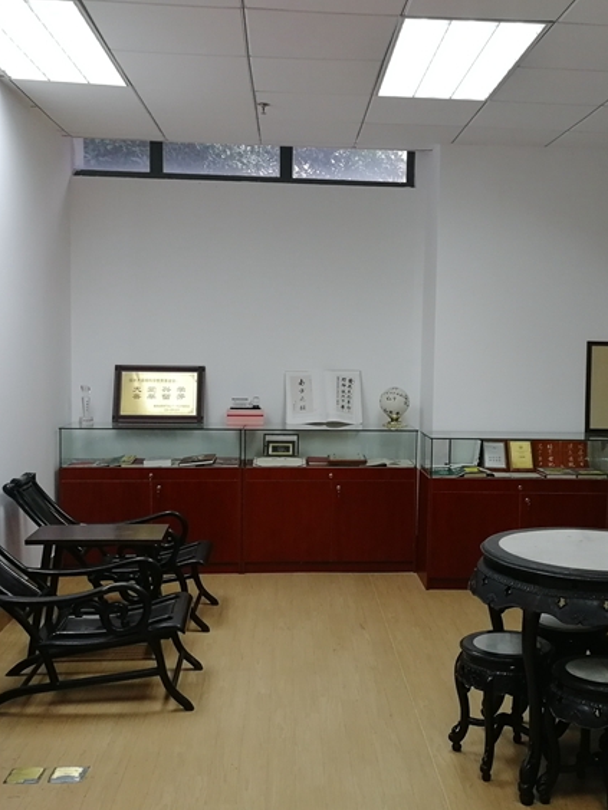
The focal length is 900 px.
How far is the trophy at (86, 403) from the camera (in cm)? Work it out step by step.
Edges: (86, 385), (86, 427)
True size: about 26.9 cm
Size in the image = 427 - 385 = 42 px
Depth = focal length * true size / size in the image = 900 * 26.9 / 42 = 576.4 cm
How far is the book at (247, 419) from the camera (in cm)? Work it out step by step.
Edges: (225, 418), (264, 419)
True size: about 25.3 cm
Size in the image = sqrt((264 - 225)^2 + (419 - 418)^2) = 39 px
Depth = focal length * true size / size in the image = 900 * 25.3 / 39 = 583.8 cm
